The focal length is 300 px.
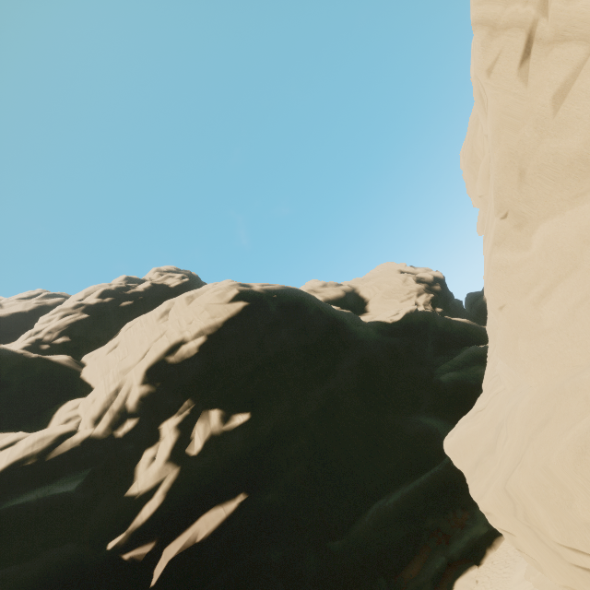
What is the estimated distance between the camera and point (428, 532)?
85.5 ft

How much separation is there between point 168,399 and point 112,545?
11.1 m

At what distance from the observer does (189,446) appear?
1013 inches

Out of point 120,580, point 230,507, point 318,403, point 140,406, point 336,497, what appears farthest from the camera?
point 318,403

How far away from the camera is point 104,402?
28.6 metres

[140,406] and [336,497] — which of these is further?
[140,406]

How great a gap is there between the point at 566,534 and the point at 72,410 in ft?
123

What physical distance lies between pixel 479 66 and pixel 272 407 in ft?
91.8

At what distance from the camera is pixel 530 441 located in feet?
25.2

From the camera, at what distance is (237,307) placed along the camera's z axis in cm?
3512

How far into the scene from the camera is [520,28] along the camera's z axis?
9133mm

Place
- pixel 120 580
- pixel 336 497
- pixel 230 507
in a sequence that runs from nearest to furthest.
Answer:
pixel 120 580 → pixel 230 507 → pixel 336 497

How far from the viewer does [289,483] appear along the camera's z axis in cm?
2644

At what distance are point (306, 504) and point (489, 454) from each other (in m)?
19.0

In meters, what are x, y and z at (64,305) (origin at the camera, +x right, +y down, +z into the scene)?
(-38.16, 1.75, 48.75)

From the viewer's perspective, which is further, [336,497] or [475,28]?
[336,497]

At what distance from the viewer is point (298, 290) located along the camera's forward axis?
4512 centimetres

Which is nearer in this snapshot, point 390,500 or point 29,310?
point 390,500

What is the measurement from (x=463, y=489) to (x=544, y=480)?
29.0 metres

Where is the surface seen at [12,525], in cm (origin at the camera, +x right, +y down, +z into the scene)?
(-2179, 1774, 2275)

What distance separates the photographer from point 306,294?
45.0 meters

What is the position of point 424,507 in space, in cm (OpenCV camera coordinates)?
(1244, 2042, 2834)

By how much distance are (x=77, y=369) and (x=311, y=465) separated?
3153cm
